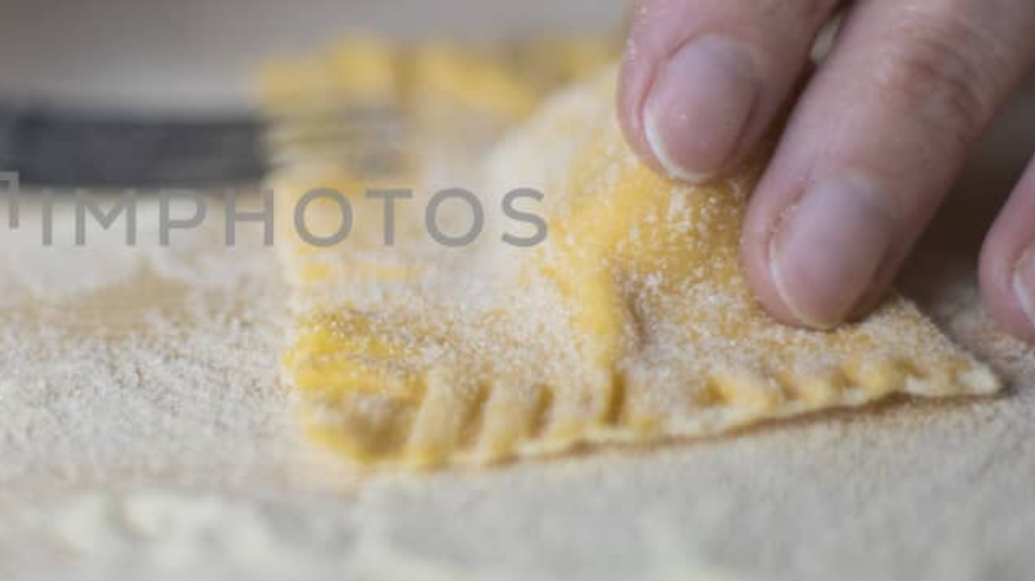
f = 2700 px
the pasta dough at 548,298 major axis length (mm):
59
